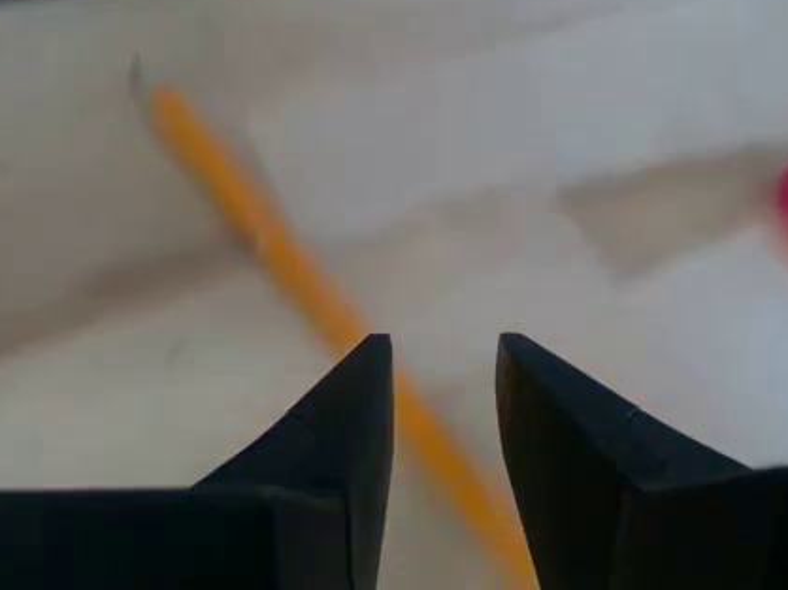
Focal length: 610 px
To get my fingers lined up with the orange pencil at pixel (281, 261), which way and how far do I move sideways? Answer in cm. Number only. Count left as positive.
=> 3
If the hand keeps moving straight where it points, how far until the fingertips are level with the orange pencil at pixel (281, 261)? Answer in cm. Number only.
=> 3
